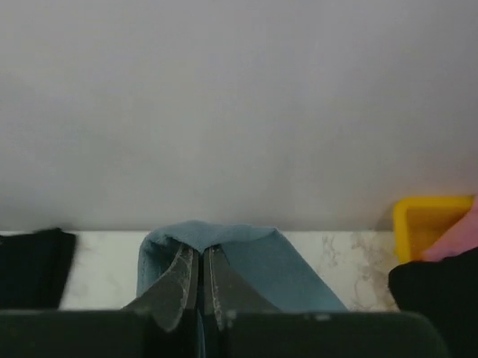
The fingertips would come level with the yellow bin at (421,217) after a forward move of 16 cm.
